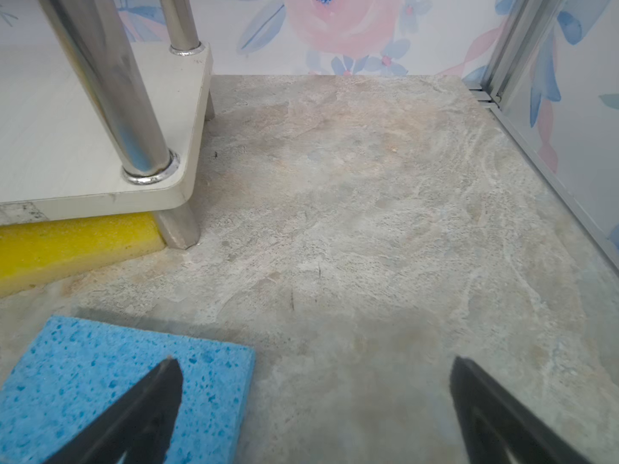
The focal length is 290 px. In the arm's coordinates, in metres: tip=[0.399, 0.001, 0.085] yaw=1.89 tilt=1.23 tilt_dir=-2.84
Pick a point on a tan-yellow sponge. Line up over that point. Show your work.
Tan-yellow sponge: at (9, 258)
Spot straight below the gripper: (308, 422)
Offset right in the picture ~ -0.192 m
Offset up in the picture ~ 0.079 m
Picture right, in the arm's axes = (cos(yaw), sin(yaw)) = (cos(1.89), sin(1.89)) = (-0.314, 0.949)
Picture up, in the arm's axes = (-sin(yaw), cos(yaw)) = (-0.949, -0.314)
Move = offset right * picture right + offset up * picture up = -0.192 * (-0.314, 0.949) + 0.079 * (-0.949, -0.314) = (-0.015, -0.207) m
Goal = tip + move = (0.399, 0.001) + (-0.015, -0.207) = (0.384, -0.206) m
Length of the move = sqrt((-0.015)**2 + (-0.207)**2) = 0.208 m
Lined up already (within 0.02 m)? 0.208 >= 0.02, so no
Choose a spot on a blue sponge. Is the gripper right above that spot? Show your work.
Blue sponge: at (86, 359)
Spot straight below the gripper: (308, 422)
Offset right in the picture ~ -0.120 m
Offset up in the picture ~ 0.025 m
Picture right, in the arm's axes = (cos(yaw), sin(yaw)) = (cos(1.89), sin(1.89)) = (-0.314, 0.949)
Picture up, in the arm's axes = (-sin(yaw), cos(yaw)) = (-0.949, -0.314)
Move = offset right * picture right + offset up * picture up = -0.120 * (-0.314, 0.949) + 0.025 * (-0.949, -0.314) = (0.014, -0.122) m
Goal = tip + move = (0.399, 0.001) + (0.014, -0.122) = (0.413, -0.121) m
Length of the move = sqrt(0.014**2 + (-0.122)**2) = 0.123 m
Lined up (within 0.02 m)? 0.123 >= 0.02, so no
